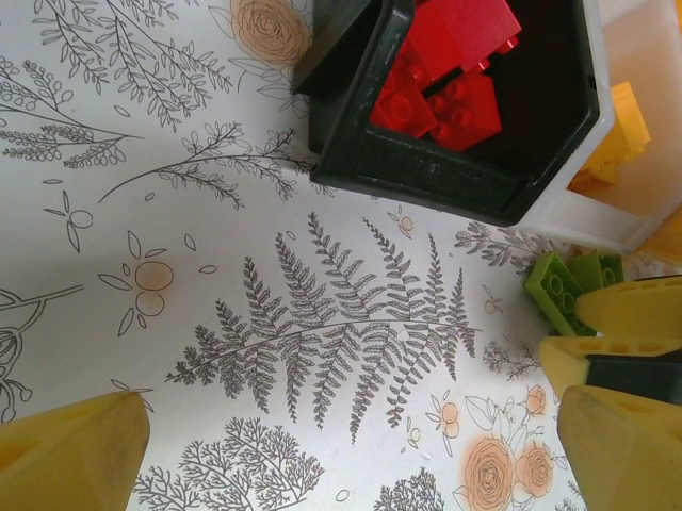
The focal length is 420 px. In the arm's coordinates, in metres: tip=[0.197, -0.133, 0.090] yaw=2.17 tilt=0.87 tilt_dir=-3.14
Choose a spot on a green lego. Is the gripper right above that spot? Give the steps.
Green lego: at (552, 286)
Spot straight below the gripper: (237, 388)
Gap right in the image ≈ 0.199 m
Gap up in the image ≈ 0.052 m
Image right, in the arm's axes = (cos(yaw), sin(yaw)) = (cos(2.17), sin(2.17)) = (-0.564, 0.826)
Image up, in the arm's axes = (-sin(yaw), cos(yaw)) = (-0.826, -0.564)
Move = gap right × image right + gap up × image up = 0.199 × (-0.564, 0.826) + 0.052 × (-0.826, -0.564) = (-0.155, 0.135) m
Goal = tip + move = (0.197, -0.133) + (-0.155, 0.135) = (0.042, 0.002) m
Distance to move = √((-0.155)² + 0.135²) = 0.206 m
Lined up (within 0.02 m)? 0.206 ≥ 0.02, so no
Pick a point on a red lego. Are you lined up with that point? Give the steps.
Red lego: at (465, 106)
Spot straight below the gripper: (237, 388)
Gap right in the image ≈ 0.100 m
Gap up in the image ≈ 0.134 m
Image right, in the arm's axes = (cos(yaw), sin(yaw)) = (cos(2.17), sin(2.17)) = (-0.564, 0.826)
Image up, in the arm's axes = (-sin(yaw), cos(yaw)) = (-0.826, -0.564)
Move = gap right × image right + gap up × image up = 0.100 × (-0.564, 0.826) + 0.134 × (-0.826, -0.564) = (-0.167, 0.007) m
Goal = tip + move = (0.197, -0.133) + (-0.167, 0.007) = (0.030, -0.126) m
Distance to move = √((-0.167)² + 0.007²) = 0.167 m
Lined up (within 0.02 m)? 0.167 ≥ 0.02, so no
